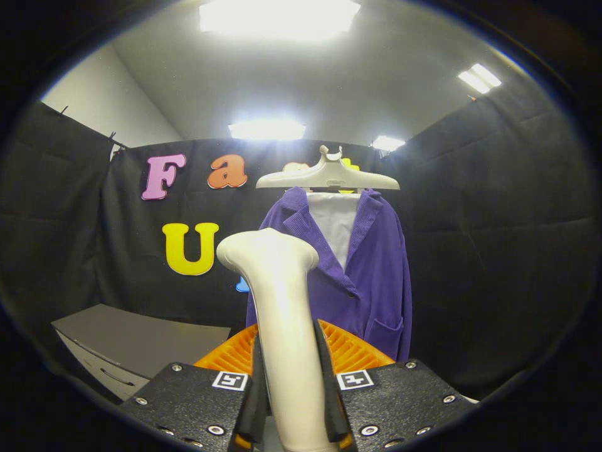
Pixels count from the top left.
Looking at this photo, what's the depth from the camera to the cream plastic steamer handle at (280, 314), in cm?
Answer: ~11 cm.
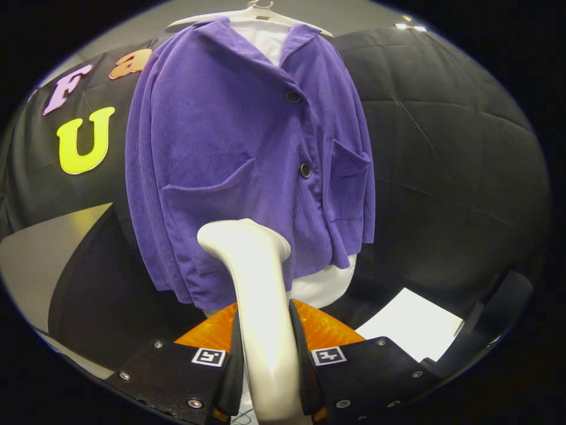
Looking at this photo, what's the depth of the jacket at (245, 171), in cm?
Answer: ~23 cm.
